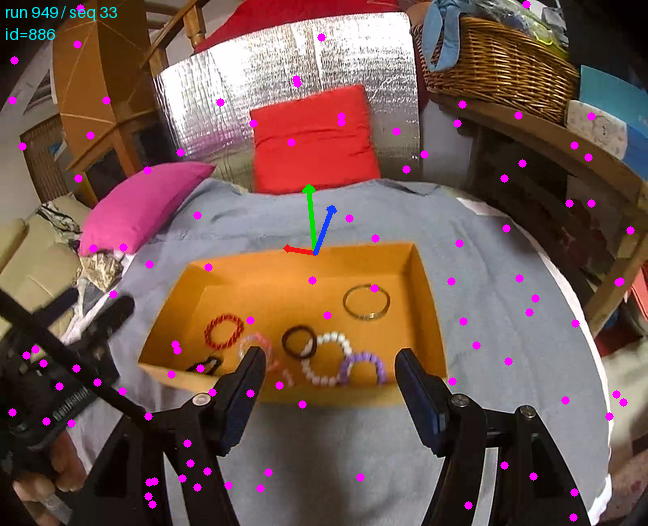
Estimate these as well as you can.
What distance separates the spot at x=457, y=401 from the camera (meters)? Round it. 0.07 m
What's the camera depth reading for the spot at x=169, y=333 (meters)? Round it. 0.32 m
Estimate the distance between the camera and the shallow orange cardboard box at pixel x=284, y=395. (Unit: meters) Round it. 0.23 m
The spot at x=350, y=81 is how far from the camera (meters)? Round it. 0.65 m
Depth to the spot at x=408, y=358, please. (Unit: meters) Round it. 0.10 m
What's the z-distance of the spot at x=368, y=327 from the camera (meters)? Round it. 0.31 m
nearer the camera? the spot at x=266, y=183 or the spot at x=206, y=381 the spot at x=206, y=381
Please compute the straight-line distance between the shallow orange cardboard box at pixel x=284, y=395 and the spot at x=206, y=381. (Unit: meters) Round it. 0.09 m
